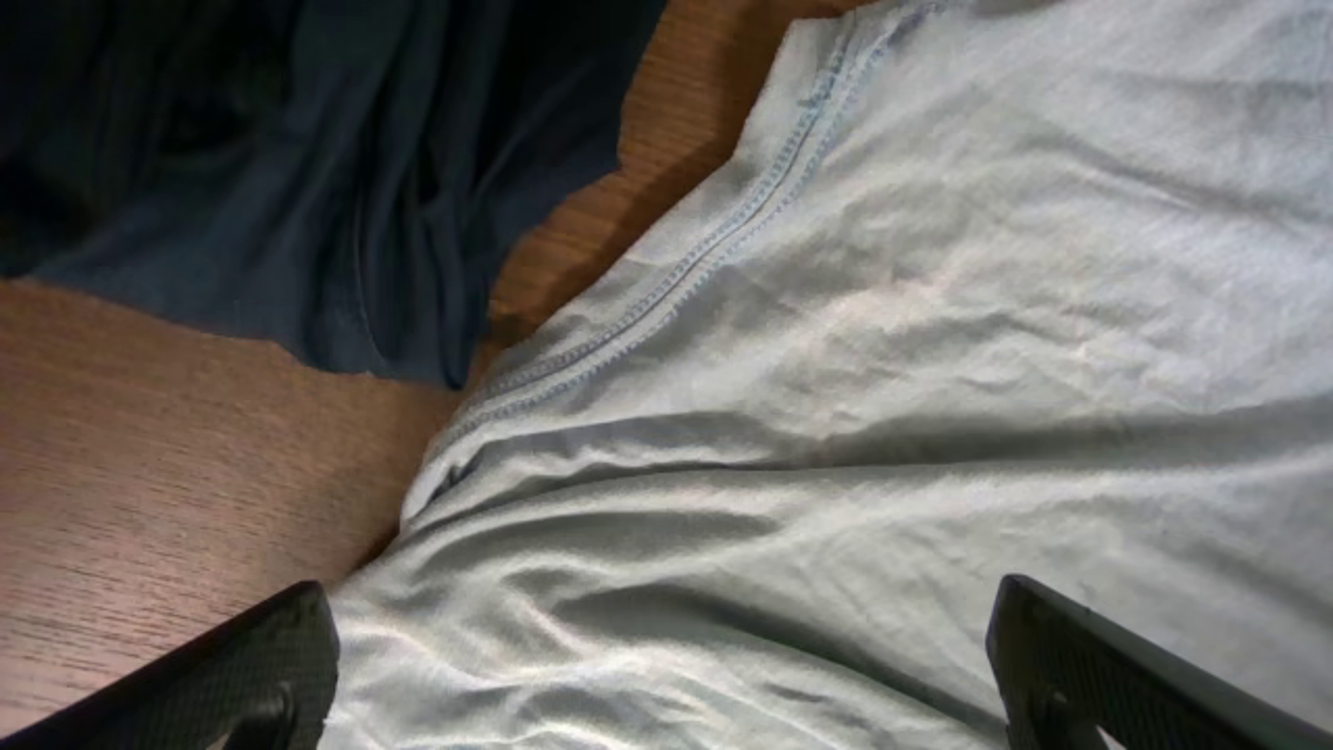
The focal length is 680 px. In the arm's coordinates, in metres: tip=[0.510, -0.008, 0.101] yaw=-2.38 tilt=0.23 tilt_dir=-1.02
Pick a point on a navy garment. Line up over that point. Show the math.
Navy garment: at (288, 163)
Going straight down, the gripper lands at: (646, 405)
Gap right in the picture ≈ -0.077 m
Gap up in the picture ≈ 0.065 m
Picture right, in the arm's axes = (cos(yaw), sin(yaw)) = (cos(-2.38), sin(-2.38)) = (-0.724, -0.690)
Picture up, in the arm's axes = (-sin(yaw), cos(yaw)) = (0.690, -0.724)
Move = gap right * picture right + gap up * picture up = -0.077 * (-0.724, -0.690) + 0.065 * (0.690, -0.724) = (0.101, 0.006) m
Goal = tip + move = (0.510, -0.008) + (0.101, 0.006) = (0.611, -0.002) m
Length of the move = sqrt(0.101^2 + 0.006^2) = 0.101 m
Lined up already (within 0.02 m)? 0.101 >= 0.02, so no
